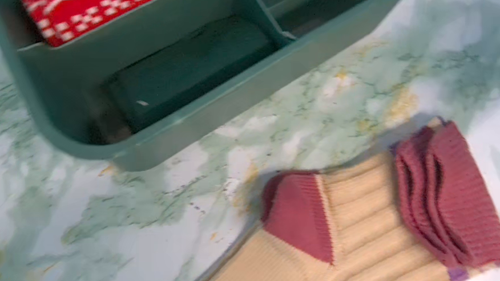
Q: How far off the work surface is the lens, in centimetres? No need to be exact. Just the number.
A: 24
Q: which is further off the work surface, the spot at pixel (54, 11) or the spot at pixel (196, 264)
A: spot at pixel (54, 11)
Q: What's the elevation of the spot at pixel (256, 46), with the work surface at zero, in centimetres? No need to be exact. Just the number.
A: 6
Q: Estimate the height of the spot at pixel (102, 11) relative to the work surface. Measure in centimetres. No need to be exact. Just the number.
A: 5
